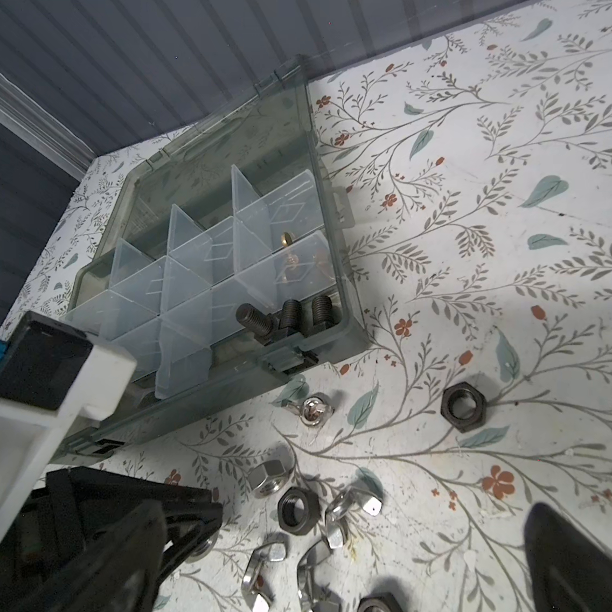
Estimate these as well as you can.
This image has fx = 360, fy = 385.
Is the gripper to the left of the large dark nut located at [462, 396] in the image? Yep
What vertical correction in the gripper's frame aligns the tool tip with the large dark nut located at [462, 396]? Down 4.9 cm
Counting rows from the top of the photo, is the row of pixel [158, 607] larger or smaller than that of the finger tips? Larger
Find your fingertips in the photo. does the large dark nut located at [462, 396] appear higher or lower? Higher
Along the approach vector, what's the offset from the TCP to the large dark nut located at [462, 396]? Around 11.2 cm
